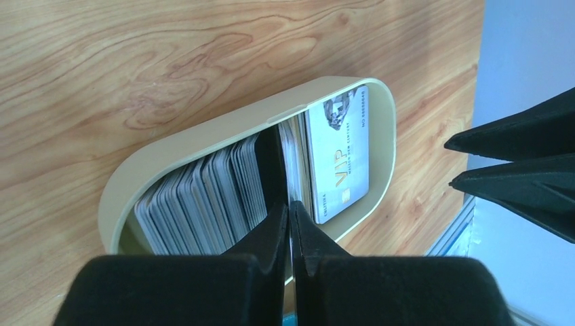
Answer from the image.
From the camera's point of view, which is nearer: the point at column 354, row 159 or the point at column 272, row 27? the point at column 272, row 27
Does the camera see the point at column 151, row 209 at a greater distance than the point at column 171, row 68? Reply YES or NO. NO
What is the direct line distance between the point at column 171, row 68 and the point at column 272, row 27? (in millimetres) 66 mm
Checking: how far is the point at column 68, row 208 from the point at column 488, row 141? (in millimetres) 226 mm
I want to know how far the point at column 371, row 200 is from the camera. (in millimetres) 226 mm
